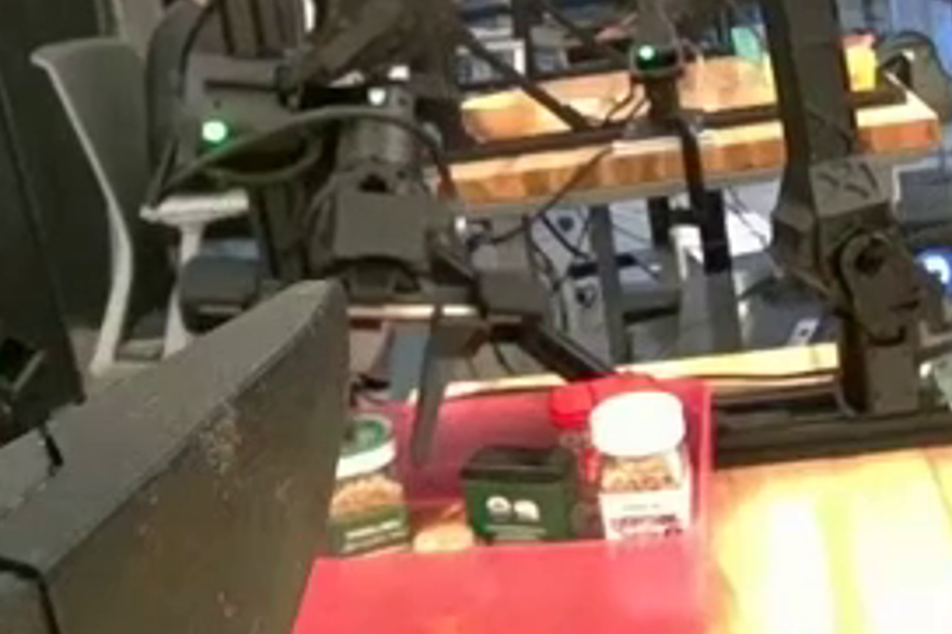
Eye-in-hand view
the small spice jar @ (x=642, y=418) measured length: 3 in
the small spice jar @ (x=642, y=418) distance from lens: 22 in
